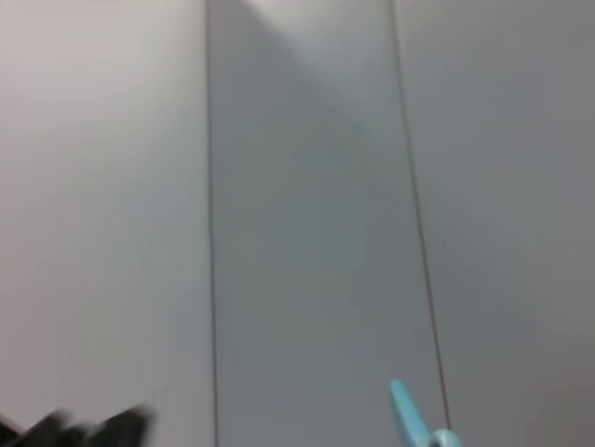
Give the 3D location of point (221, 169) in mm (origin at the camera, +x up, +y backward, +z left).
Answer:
(91, -969, 129)

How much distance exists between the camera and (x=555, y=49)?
55.2 cm

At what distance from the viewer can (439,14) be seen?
66.1 cm

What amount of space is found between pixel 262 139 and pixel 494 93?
1.294 feet

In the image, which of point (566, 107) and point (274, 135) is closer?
point (566, 107)

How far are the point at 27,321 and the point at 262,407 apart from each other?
33.8 cm

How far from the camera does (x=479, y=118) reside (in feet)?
1.98

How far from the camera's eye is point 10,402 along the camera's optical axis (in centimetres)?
73.7

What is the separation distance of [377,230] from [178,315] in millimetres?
376

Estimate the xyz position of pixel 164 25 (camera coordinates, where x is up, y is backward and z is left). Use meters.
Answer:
(0.357, -1.042, 0.239)

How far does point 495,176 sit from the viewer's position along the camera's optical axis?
1.899ft

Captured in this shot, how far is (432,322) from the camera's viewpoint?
0.61 meters

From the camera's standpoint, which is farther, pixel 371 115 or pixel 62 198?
pixel 62 198

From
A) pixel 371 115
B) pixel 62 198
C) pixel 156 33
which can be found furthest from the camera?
pixel 156 33

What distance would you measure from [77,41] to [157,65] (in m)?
0.13

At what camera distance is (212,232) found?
3.151ft

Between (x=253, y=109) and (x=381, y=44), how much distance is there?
26.9 centimetres

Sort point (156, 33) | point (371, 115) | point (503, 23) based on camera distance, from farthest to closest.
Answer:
1. point (156, 33)
2. point (371, 115)
3. point (503, 23)

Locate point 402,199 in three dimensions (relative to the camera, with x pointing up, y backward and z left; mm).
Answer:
(28, -665, -123)

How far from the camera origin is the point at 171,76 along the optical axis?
1018mm

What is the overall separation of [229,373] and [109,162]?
1.244 feet

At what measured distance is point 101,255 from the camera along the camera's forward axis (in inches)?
33.80

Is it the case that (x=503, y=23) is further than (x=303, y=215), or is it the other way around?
(x=303, y=215)
